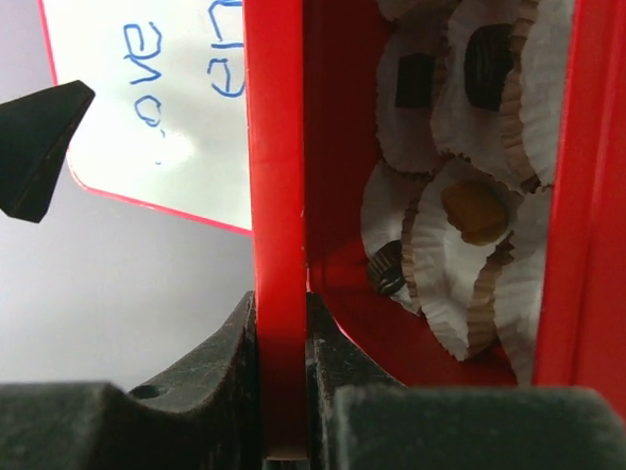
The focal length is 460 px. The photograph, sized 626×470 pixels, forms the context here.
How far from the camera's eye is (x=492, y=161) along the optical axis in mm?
192

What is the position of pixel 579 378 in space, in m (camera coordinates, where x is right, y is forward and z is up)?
(0.064, 0.111, -0.034)

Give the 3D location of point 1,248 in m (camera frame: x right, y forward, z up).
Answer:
(-0.365, 0.529, -0.015)

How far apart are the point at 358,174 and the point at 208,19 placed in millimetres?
168

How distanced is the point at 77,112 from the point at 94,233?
1.175 feet

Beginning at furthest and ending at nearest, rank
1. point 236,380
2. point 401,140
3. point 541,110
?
point 401,140, point 541,110, point 236,380

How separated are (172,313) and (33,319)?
0.568 ft

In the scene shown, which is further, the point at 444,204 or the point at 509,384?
the point at 444,204

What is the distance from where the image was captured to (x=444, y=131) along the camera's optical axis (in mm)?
219

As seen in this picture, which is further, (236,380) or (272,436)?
(272,436)

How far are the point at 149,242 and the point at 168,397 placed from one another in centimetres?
53.9

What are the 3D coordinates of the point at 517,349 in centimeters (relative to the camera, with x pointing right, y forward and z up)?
(8.5, 19.2, -4.8)

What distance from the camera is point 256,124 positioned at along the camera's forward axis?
0.09 meters

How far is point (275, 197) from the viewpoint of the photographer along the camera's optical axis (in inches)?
3.78

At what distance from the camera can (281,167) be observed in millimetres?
94

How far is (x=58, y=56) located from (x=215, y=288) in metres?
0.33

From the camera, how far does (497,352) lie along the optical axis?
20.3cm

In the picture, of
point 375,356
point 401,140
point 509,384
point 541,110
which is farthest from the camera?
point 401,140

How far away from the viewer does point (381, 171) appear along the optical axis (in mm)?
289

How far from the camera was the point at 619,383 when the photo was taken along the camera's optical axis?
115mm

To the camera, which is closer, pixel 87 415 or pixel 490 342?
pixel 87 415

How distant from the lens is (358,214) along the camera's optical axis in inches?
11.82

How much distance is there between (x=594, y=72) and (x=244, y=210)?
32.1 centimetres
